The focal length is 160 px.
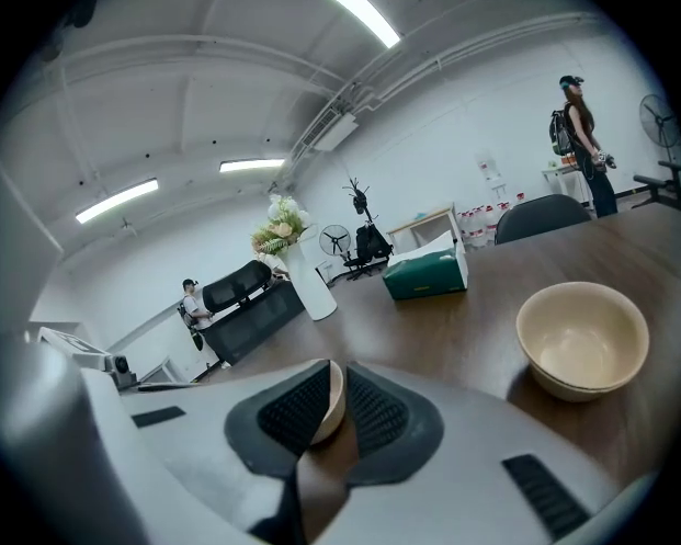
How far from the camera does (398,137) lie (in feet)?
7.737

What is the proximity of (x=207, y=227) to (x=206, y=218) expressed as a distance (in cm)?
19.8

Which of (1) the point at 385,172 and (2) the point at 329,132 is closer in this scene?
(2) the point at 329,132

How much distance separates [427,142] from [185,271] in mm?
4733

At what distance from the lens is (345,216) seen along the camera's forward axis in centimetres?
370.9

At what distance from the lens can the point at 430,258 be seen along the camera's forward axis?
29.1 centimetres

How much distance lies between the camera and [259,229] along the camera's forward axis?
1.292 feet

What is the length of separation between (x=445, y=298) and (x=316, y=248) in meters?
4.259

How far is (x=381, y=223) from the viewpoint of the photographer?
326.2 cm

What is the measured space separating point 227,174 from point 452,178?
4.031 metres

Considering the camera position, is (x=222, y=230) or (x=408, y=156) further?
(x=222, y=230)

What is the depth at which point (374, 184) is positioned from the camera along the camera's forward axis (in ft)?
9.867

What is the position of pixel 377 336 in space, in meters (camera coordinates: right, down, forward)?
(0.067, 0.113, 0.280)

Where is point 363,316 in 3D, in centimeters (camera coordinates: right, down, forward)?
(5.4, 10.2, 37.6)

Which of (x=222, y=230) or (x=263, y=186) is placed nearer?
(x=222, y=230)

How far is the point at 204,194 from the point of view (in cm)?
246.5

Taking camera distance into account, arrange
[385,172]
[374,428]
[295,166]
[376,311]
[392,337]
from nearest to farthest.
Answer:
[374,428] → [392,337] → [376,311] → [385,172] → [295,166]

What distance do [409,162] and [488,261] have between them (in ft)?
9.793

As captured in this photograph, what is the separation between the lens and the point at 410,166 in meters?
2.473

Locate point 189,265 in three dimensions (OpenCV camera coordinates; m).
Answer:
(-2.801, -0.147, 2.428)

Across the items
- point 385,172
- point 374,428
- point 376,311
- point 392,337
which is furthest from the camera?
point 385,172

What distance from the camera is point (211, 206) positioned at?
110.55 inches

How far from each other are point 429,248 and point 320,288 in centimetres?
30.8
